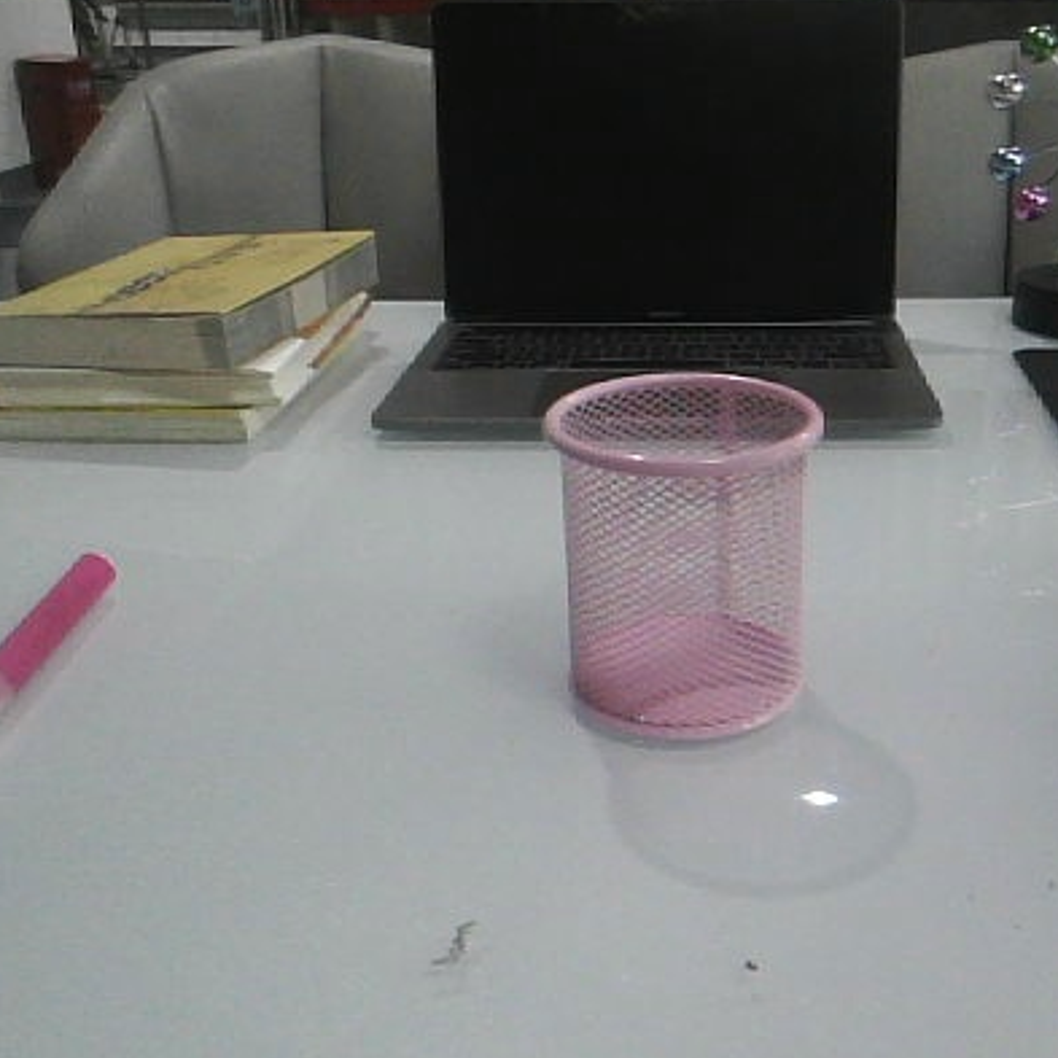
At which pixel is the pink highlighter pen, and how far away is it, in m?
(82, 585), 0.512 m
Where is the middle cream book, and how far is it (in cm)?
(265, 380), 69.7 cm
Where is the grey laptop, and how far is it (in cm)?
(625, 187), 86.6 cm
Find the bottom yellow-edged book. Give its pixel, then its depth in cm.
(39, 421), 69.7 cm
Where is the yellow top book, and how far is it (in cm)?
(195, 310), 68.8 cm
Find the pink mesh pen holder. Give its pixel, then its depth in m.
(687, 491), 0.394 m
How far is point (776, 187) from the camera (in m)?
0.866
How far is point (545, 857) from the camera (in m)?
0.382
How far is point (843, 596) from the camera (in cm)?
53.3
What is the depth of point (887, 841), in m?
0.387
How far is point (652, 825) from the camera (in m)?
0.397
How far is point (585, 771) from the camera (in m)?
0.423
